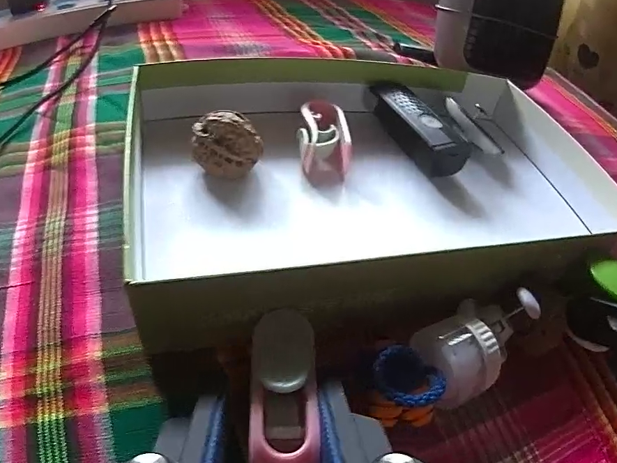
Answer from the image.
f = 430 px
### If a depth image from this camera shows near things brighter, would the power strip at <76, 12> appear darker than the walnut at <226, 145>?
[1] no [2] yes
[2] yes

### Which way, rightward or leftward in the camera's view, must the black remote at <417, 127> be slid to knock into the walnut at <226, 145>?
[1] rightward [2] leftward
[2] leftward

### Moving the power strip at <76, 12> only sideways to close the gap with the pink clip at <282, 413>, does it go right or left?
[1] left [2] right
[2] right

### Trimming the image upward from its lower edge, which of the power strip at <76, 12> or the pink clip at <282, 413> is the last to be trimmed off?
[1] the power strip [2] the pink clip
[1] the power strip

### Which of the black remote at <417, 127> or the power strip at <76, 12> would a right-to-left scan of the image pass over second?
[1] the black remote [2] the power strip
[2] the power strip

